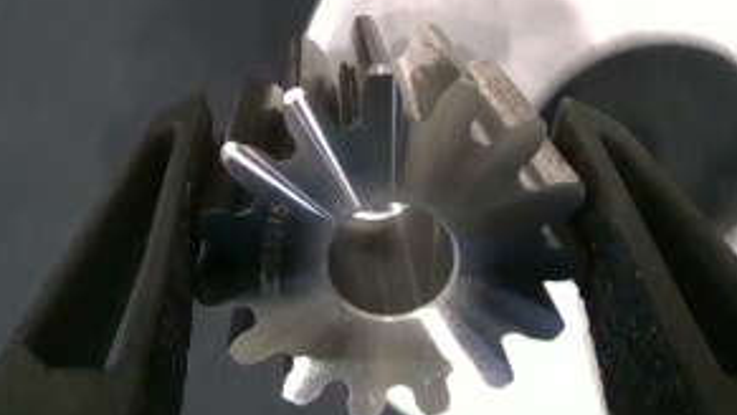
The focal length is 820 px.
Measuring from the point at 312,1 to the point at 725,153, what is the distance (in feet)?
0.292

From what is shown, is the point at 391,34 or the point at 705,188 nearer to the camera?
the point at 391,34

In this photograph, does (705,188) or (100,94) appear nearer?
(100,94)

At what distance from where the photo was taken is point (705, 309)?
9.3cm

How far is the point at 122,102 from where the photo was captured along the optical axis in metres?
0.152

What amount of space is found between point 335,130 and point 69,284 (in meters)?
0.036

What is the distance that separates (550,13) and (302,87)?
2.71 inches

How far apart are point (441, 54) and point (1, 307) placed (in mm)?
111

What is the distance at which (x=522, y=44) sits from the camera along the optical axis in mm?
153

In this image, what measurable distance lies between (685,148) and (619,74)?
2.2 centimetres

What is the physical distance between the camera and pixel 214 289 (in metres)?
0.106

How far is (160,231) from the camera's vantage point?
91mm

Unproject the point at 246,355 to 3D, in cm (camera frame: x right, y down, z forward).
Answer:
(-1.6, 2.0, 11.0)

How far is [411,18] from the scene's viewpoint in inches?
5.85

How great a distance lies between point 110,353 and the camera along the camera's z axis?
84 millimetres

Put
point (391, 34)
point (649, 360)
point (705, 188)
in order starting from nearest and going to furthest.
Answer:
point (649, 360), point (391, 34), point (705, 188)

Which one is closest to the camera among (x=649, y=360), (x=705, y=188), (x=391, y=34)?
(x=649, y=360)

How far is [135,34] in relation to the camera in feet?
0.484

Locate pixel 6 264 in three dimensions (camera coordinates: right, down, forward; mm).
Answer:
(-74, 12, 164)

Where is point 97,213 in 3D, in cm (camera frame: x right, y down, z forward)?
(-3.1, 0.1, 9.3)

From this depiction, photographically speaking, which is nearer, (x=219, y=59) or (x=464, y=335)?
(x=464, y=335)

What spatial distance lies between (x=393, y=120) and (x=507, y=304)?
2.9 centimetres

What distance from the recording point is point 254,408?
0.184 metres
